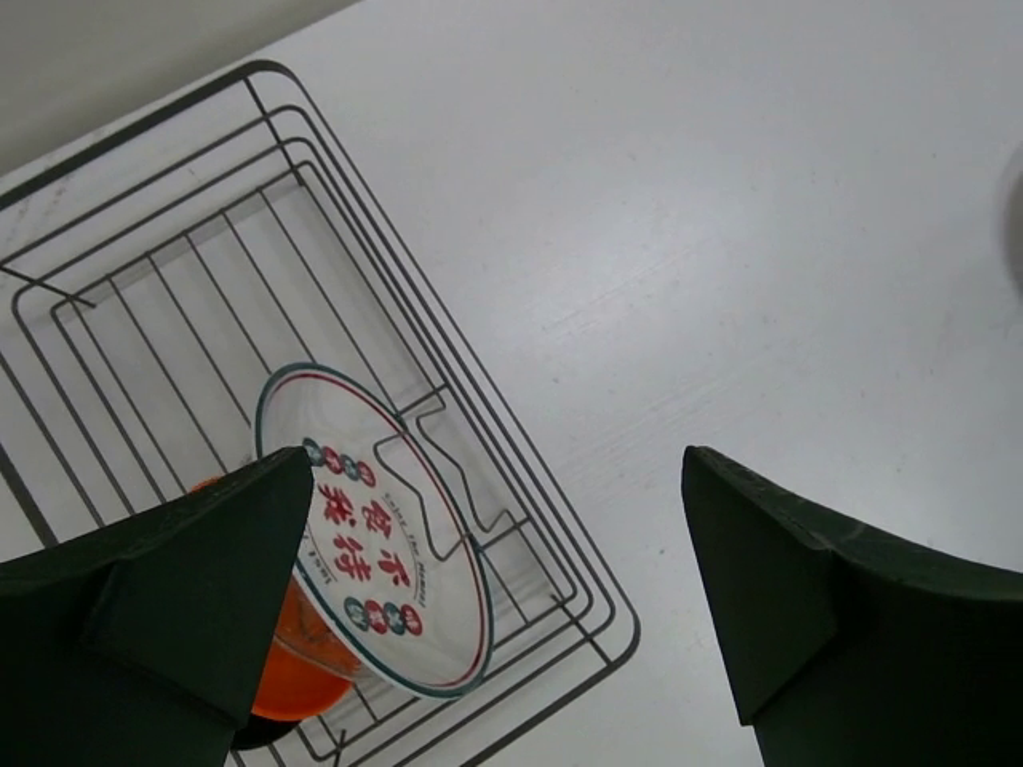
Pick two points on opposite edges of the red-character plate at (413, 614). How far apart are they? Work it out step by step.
Physical span ≈ 19.0 cm
Edges: (288, 365), (453, 696)
Apparent span = √((453 − 288)² + (696 − 365)²) = 370 px
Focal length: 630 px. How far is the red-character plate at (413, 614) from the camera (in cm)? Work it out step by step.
Depth = focal length × physical span ÷ apparent span = 630 × 19.0 ÷ 370 = 32.4 cm
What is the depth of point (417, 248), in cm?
46.6
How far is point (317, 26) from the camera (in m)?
0.474
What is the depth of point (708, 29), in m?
0.491
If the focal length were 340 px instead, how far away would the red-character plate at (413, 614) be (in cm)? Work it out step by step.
Depth = focal length × physical span ÷ apparent span = 340 × 19.0 ÷ 370 = 17.5 cm
